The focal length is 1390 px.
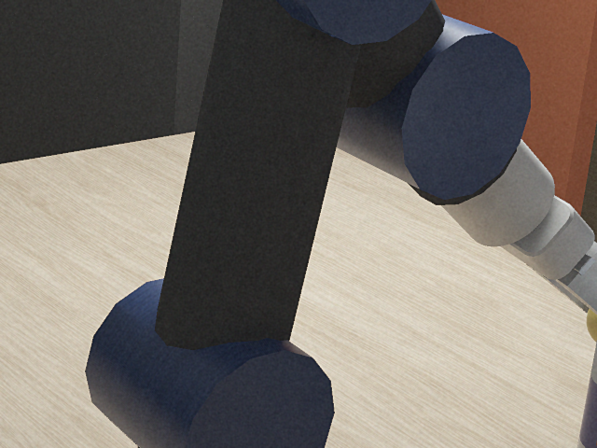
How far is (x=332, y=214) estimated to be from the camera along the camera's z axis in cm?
151.3

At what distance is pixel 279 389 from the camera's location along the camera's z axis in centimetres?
78.1

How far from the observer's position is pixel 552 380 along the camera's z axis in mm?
1190

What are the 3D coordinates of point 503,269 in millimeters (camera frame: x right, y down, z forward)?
(208, 46, 1410)

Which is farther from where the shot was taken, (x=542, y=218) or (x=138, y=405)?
(x=542, y=218)

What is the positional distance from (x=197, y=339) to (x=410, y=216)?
30.55 inches

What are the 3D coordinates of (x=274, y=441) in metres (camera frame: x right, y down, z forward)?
(-0.014, 0.124, 0.793)

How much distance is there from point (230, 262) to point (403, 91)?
143mm

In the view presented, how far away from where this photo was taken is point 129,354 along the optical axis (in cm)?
80.5

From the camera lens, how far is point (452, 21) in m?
0.837

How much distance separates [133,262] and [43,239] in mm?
103

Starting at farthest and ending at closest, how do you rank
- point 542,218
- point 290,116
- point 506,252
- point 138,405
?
point 506,252
point 542,218
point 138,405
point 290,116

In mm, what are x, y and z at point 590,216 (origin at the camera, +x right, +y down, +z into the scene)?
(901, -25, 4292)

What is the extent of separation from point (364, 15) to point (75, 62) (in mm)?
1604

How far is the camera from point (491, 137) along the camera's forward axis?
84.8 centimetres

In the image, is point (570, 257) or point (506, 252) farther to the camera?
point (506, 252)

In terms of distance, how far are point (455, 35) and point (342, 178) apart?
0.818 metres

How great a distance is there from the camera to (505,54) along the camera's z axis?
0.830 meters

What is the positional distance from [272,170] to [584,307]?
0.395 meters

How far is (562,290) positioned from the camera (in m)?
1.037

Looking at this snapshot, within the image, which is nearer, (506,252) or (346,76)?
(346,76)

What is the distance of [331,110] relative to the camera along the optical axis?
755mm

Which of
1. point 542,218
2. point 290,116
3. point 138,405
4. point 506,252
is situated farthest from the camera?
point 506,252
